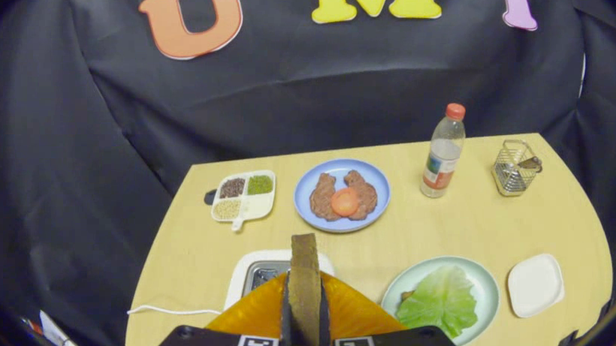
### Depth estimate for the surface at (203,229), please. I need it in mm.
501 millimetres

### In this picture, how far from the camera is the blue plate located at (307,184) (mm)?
550 millimetres

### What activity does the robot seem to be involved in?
Preparing or cooking food

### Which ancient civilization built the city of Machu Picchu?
Machu Picchu was built by the Inca civilization.

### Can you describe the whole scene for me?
A light wooden table stands in front of a black cloth backdrop with colorful letters along the top. On it are plates of food, a divided white dish with small piles of seeds or spices, a bottle with a red cap and a small wire basket. A gripper with orange parts reaches in from the bottom, near a white device with a dark inside.

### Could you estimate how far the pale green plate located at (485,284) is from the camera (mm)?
281 millimetres

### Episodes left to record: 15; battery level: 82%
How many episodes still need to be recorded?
15 episodes

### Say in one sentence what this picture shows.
A gripper with orange parts reaches over a light wooden table set with food, dishes and a bottle.

